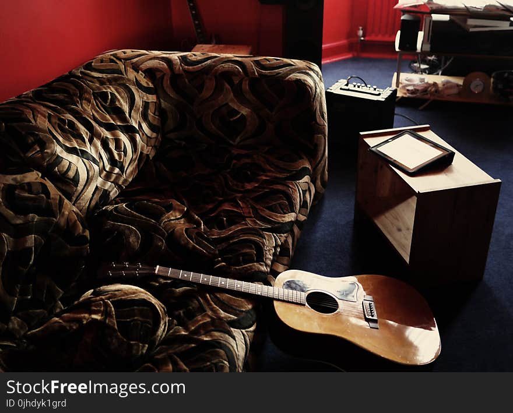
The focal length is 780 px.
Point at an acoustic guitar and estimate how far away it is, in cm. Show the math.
Position in the image: (333, 307)
Opposite edges: (112, 265), (438, 332)
Span in the image = √((438 - 112)² + (332 - 265)²) = 333 px
Physical span ≈ 96.1 cm
Depth = focal length · physical span / span in the image = 780 · 96.1 / 333 = 225.1 cm
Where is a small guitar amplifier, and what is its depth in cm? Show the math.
Position in the image: (358, 108)
Opposite edges: (327, 110), (394, 105)
Span in the image = √((394 - 327)² + (110 - 105)²) = 67 px
Physical span ≈ 29.8 cm
Depth = focal length · physical span / span in the image = 780 · 29.8 / 67 = 346.9 cm
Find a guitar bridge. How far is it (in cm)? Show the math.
Position in the image: (370, 311)
Opposite edges: (366, 295), (374, 328)
Span in the image = √((374 - 366)² + (328 - 295)²) = 34 px
Physical span ≈ 9.7 cm
Depth = focal length · physical span / span in the image = 780 · 9.7 / 34 = 222.5 cm
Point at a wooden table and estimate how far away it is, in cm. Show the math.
Position in the image: (429, 211)
Opposite edges: (358, 145), (485, 263)
Span in the image = √((485 - 358)² + (263 - 145)²) = 173 px
Physical span ≈ 56.7 cm
Depth = focal length · physical span / span in the image = 780 · 56.7 / 173 = 255.6 cm
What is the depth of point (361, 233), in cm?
293.3
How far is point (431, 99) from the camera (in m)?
4.086
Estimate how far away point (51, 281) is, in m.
2.155
